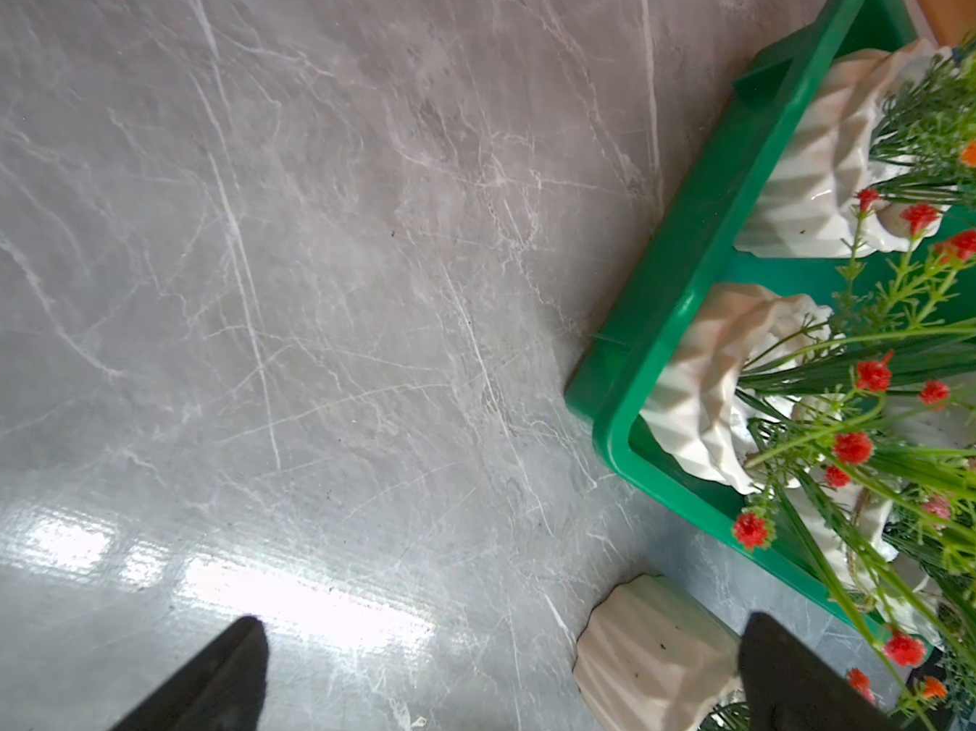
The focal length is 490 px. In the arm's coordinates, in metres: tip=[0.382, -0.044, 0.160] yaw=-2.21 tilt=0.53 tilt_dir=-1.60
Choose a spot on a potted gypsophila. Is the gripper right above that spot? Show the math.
Potted gypsophila: pixel (949, 127)
Spot straight below the gripper: (371, 429)
Gap right in the image ≈ 0.185 m
Gap up in the image ≈ 0.114 m
Image right, in the arm's axes = (cos(yaw), sin(yaw)) = (cos(-2.21), sin(-2.21)) = (-0.597, -0.803)
Image up, in the arm's axes = (-sin(yaw), cos(yaw)) = (0.803, -0.597)
Move = gap right × image right + gap up × image up = 0.185 × (-0.597, -0.803) + 0.114 × (0.803, -0.597) = (-0.019, -0.217) m
Target = tip + move = (0.382, -0.044) + (-0.019, -0.217) = (0.363, -0.261) m
Distance to move = √((-0.019)² + (-0.217)²) = 0.218 m
Lined up (within 0.02 m)? 0.218 ≥ 0.02, so no
